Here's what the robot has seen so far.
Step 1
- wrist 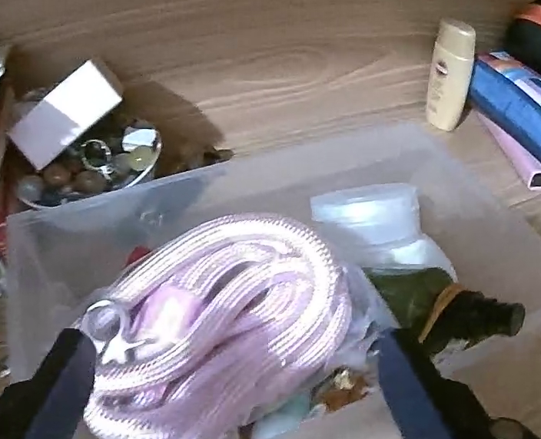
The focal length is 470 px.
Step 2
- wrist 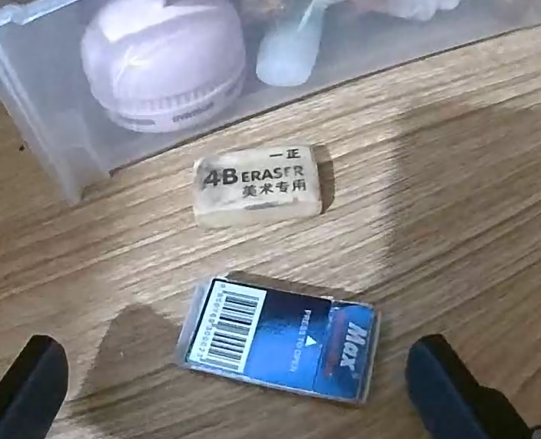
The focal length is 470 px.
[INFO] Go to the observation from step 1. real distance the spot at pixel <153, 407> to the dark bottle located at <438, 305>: 0.121 metres
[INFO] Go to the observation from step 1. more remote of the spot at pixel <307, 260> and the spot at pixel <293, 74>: The spot at pixel <293, 74>
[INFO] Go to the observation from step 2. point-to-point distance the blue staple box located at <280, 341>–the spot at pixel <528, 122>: 0.132 metres
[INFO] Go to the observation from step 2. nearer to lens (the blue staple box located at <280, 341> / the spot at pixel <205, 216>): The blue staple box located at <280, 341>
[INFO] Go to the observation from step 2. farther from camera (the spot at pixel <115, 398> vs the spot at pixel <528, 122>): The spot at pixel <528, 122>
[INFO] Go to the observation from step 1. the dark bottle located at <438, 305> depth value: 0.189 metres
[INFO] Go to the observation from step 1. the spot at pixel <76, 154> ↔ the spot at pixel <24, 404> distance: 0.231 metres
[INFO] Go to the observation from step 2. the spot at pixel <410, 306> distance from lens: 0.130 metres
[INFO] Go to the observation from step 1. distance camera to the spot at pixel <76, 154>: 0.281 metres
